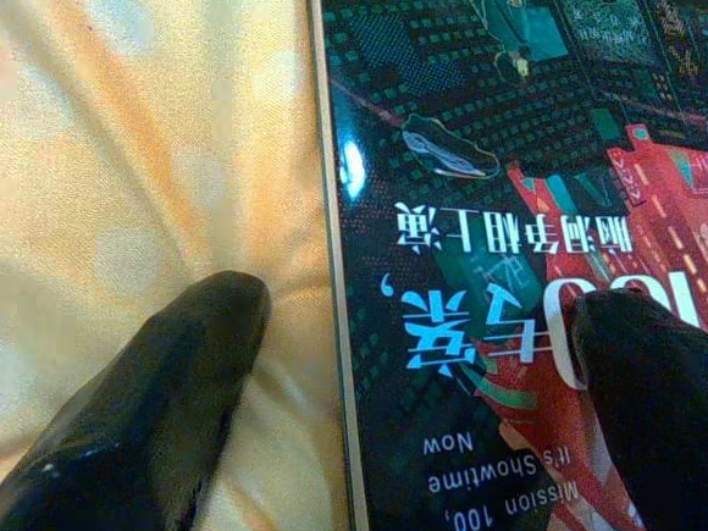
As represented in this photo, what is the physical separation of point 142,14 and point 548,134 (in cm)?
9.6

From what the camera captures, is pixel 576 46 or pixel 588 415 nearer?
pixel 588 415

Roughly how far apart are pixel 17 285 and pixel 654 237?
0.460 ft

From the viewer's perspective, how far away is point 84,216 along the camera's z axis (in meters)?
0.092

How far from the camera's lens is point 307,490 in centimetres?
9.2

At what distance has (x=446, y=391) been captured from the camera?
0.308 feet

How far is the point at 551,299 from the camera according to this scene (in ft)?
0.353

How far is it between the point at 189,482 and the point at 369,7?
0.103 m

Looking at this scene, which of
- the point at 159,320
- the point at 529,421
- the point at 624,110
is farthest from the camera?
the point at 624,110

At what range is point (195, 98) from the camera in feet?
0.340

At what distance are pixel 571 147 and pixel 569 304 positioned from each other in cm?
4.2

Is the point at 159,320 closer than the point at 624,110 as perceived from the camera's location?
Yes

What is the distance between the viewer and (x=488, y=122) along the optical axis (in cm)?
11.5

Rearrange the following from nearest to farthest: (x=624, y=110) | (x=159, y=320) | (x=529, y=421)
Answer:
(x=159, y=320) < (x=529, y=421) < (x=624, y=110)

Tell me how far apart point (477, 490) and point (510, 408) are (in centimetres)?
1.7

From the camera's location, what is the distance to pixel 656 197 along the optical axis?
127 millimetres

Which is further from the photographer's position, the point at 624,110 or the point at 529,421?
the point at 624,110

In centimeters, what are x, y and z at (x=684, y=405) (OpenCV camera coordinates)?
(4.4, 1.9, 6.3)

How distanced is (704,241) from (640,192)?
0.023 m

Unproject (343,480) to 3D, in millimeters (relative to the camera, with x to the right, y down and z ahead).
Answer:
(-2, 40, 93)

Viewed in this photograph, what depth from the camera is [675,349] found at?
7.0 centimetres

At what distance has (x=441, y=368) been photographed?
0.311 feet

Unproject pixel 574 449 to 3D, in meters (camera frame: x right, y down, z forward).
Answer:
(0.045, 0.037, 0.099)
